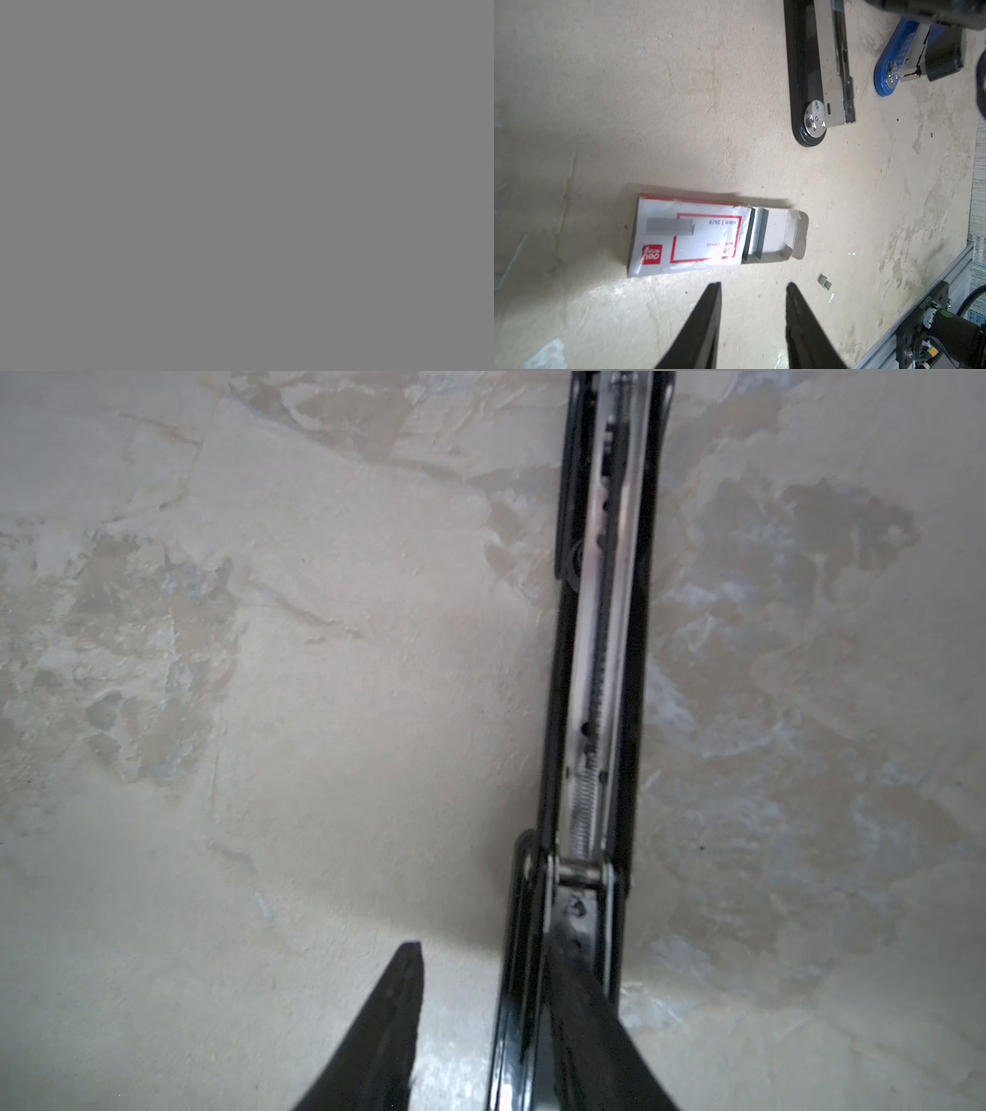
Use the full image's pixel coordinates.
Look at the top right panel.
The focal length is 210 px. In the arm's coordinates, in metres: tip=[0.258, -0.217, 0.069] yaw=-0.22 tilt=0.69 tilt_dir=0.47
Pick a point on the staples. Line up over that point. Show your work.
Staples: pixel (757, 233)
Where the gripper would land: (711, 258)
Error right in the picture: about 0.042 m
Error up in the picture: about 0.004 m
Picture right, in the arm's axes = (cos(yaw), sin(yaw)) = (cos(-0.22), sin(-0.22)) = (0.976, -0.218)
Picture up, in the arm's axes = (-sin(yaw), cos(yaw)) = (0.218, 0.976)
Move = error right * picture right + error up * picture up = 0.042 * (0.976, -0.218) + 0.004 * (0.218, 0.976) = (0.042, -0.005) m
Goal = tip + move = (0.258, -0.217) + (0.042, -0.005) = (0.300, -0.222) m
Length of the move = sqrt(0.042^2 + (-0.005)^2) = 0.042 m
Lined up before the move (within 0.02 m)? 0.042 >= 0.02, so no
